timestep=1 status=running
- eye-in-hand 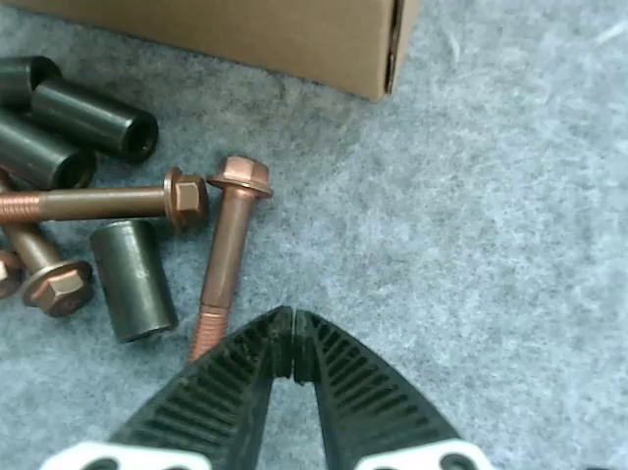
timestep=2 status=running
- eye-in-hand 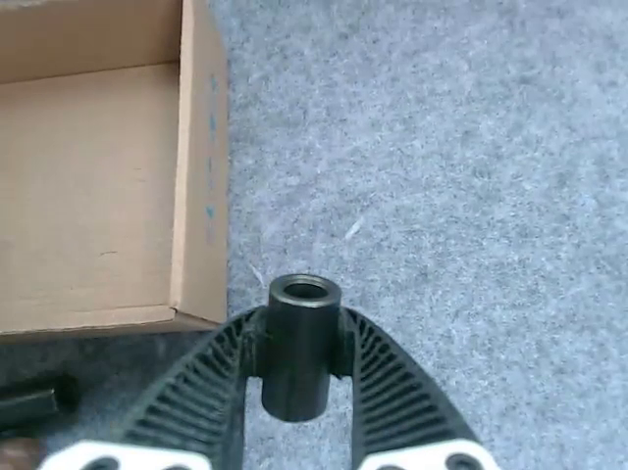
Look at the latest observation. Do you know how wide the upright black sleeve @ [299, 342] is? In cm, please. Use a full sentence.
From the image, the width of the upright black sleeve @ [299, 342] is estimated at 2.1 centimetres.
